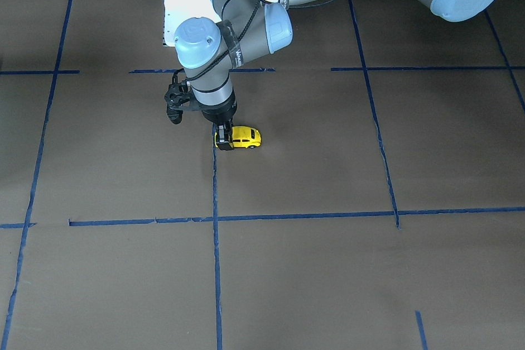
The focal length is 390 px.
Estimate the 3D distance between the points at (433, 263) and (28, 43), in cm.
111.6
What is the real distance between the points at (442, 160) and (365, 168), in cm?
19.2
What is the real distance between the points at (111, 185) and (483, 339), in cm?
82.5
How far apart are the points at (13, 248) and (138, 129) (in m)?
0.362
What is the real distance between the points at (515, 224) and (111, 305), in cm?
87.9
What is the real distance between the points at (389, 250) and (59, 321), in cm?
67.9
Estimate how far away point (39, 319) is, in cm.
73.9
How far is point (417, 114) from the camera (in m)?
0.969
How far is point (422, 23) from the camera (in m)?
1.094
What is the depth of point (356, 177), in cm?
88.9
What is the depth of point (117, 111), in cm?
93.1
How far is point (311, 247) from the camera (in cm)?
81.5
